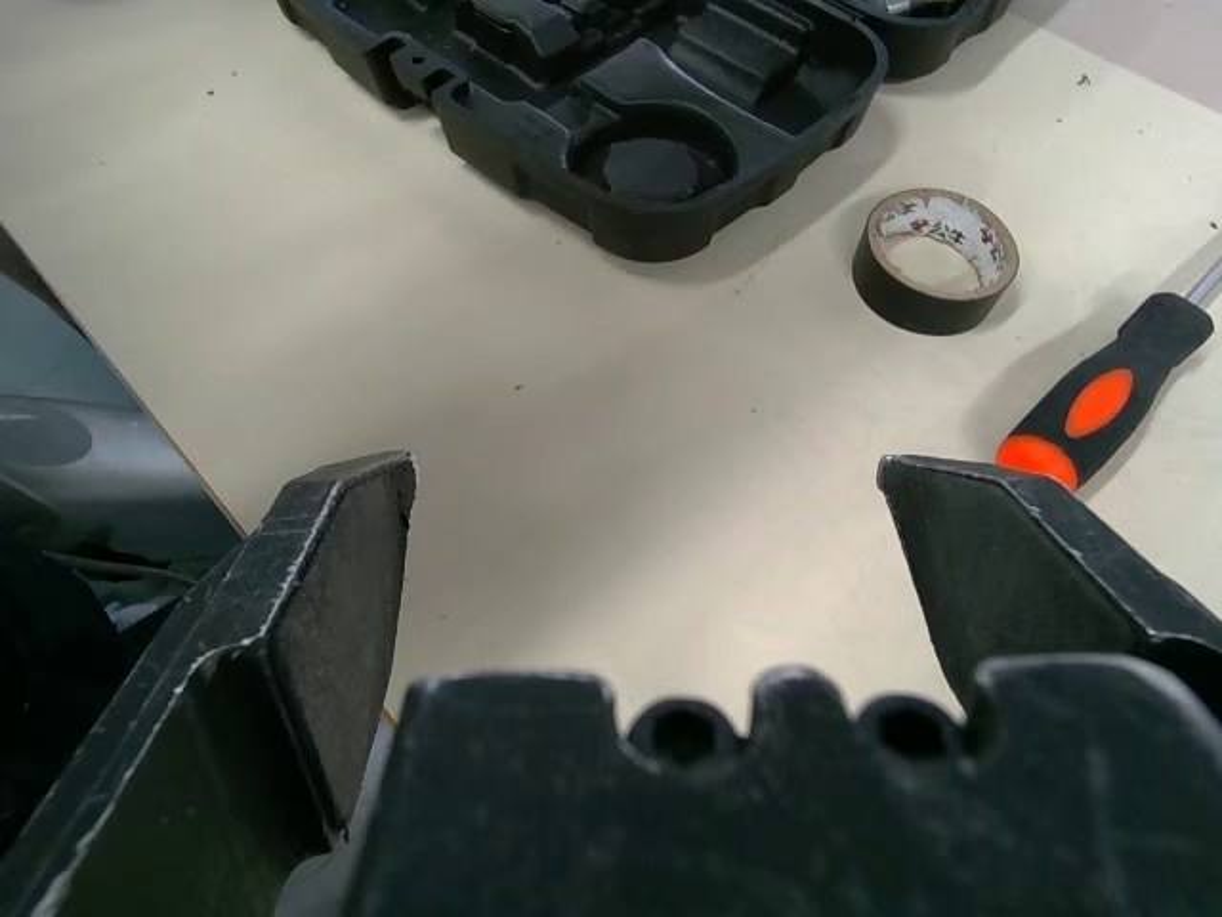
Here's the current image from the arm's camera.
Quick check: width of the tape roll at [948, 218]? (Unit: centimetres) about 4.8 centimetres
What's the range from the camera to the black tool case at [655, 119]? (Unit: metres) about 0.277 metres
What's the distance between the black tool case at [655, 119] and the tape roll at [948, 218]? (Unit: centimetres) about 11.0 centimetres
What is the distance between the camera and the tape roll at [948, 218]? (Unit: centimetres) about 26.2 centimetres
